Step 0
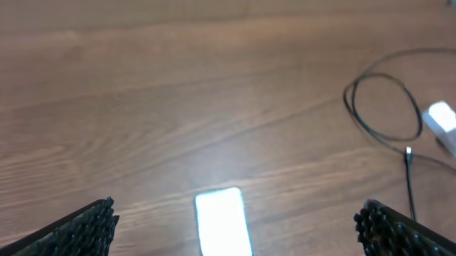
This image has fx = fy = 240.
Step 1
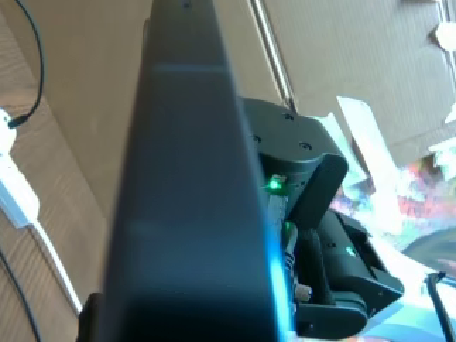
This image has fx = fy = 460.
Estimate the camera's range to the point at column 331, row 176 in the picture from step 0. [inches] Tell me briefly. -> Maybe 17.3 inches.
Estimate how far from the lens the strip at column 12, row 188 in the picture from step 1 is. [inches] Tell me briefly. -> It's about 20.9 inches away.
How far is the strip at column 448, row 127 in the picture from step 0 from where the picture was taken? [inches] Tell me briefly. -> It's roughly 19.6 inches from the lens.
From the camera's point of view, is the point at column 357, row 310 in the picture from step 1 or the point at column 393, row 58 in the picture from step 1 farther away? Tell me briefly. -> The point at column 393, row 58 in the picture from step 1, I'd say.
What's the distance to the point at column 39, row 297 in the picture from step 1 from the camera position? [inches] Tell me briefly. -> Depth: 21.3 inches.
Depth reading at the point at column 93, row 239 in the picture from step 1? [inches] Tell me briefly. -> Looks like 32.7 inches.
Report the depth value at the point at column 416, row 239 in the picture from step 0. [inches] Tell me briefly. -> 2.6 inches or so.
